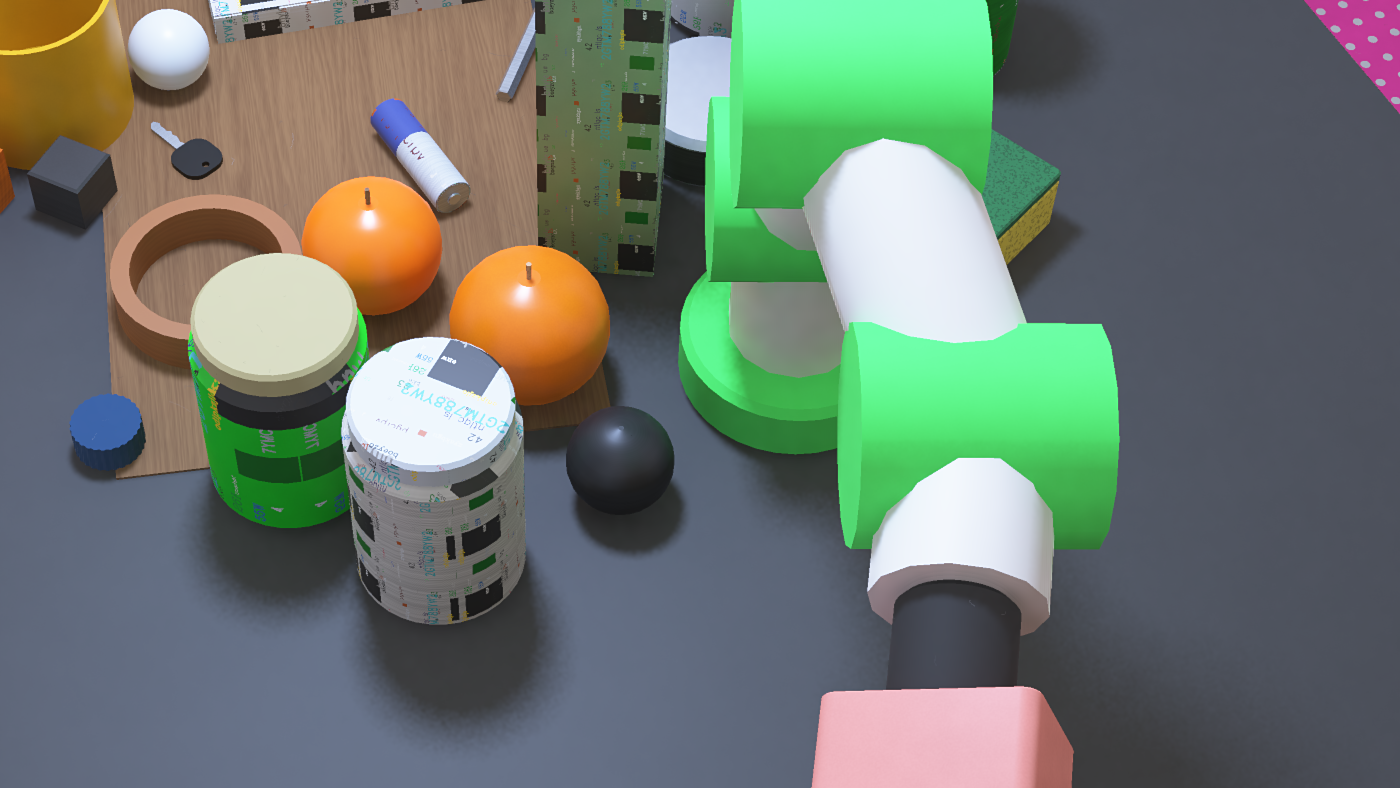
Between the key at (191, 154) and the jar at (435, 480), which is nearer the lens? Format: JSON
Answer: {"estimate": "jar"}
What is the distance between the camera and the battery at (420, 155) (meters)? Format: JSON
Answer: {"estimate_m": 1.32}
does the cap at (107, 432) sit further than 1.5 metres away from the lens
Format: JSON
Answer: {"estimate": false}
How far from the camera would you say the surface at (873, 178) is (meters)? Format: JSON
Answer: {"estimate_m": 0.93}
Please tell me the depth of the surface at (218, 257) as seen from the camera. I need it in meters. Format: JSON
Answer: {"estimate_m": 1.29}
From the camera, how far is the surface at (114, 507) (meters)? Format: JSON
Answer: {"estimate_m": 1.20}
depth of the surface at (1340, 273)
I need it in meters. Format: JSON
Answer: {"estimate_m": 1.32}
